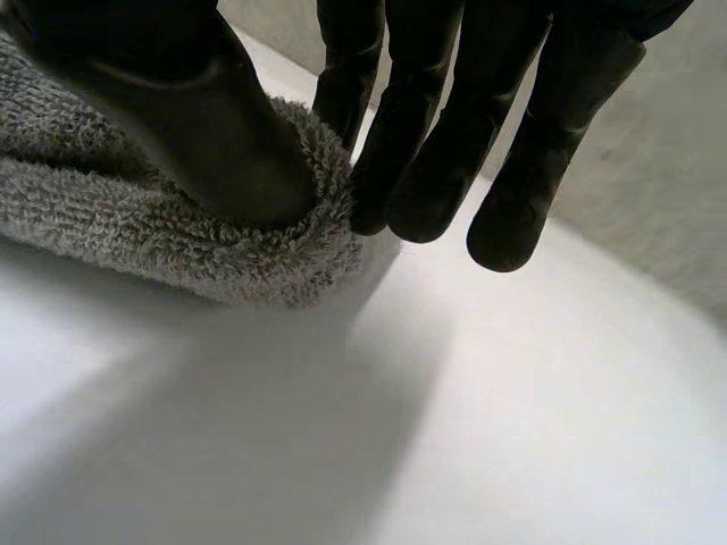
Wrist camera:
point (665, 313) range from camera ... 511 millimetres
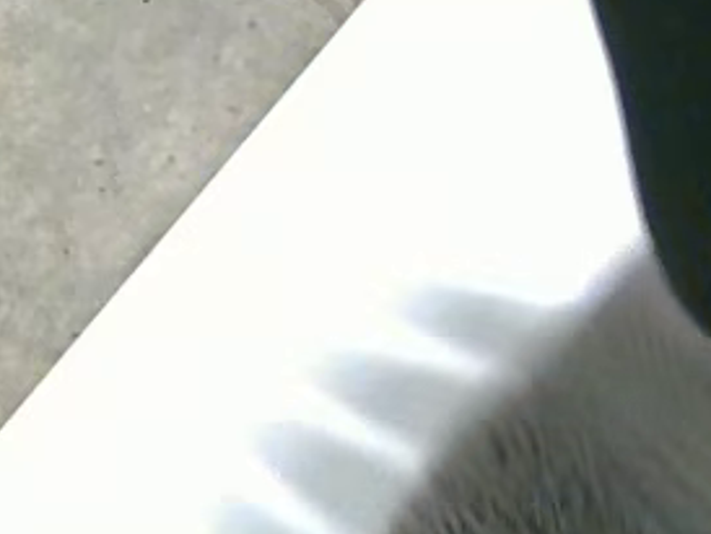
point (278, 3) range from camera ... 531 millimetres
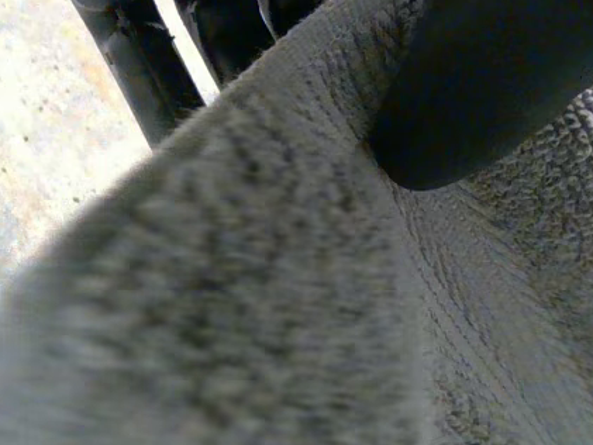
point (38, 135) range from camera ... 715 millimetres
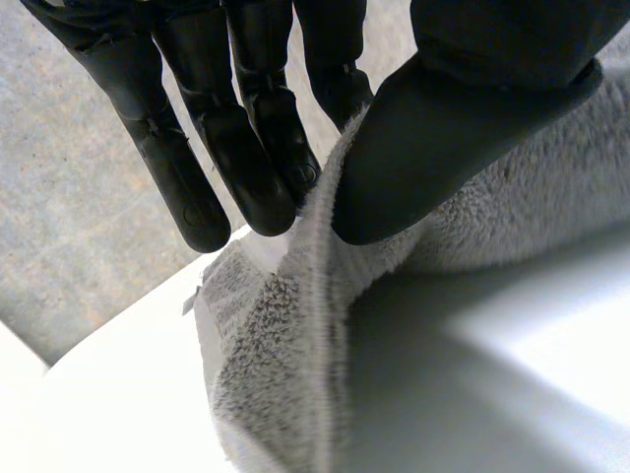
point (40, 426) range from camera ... 366 millimetres
